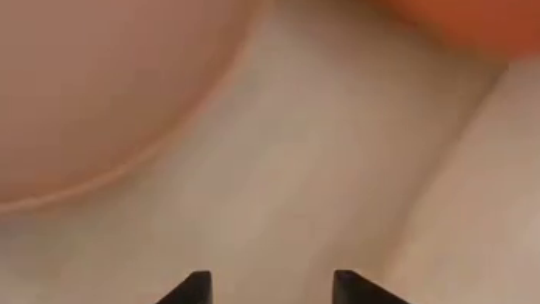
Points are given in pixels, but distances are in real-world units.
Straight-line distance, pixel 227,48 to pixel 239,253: 7.1 cm.
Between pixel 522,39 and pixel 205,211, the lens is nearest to pixel 205,211.
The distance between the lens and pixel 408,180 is 19.9 cm.
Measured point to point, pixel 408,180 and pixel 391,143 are 1.6 cm apart.
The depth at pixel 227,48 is 17.4 cm.
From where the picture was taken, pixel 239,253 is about 17.5 cm away.
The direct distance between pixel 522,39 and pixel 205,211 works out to 13.8 cm.
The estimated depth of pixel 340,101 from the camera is 19.4 cm.
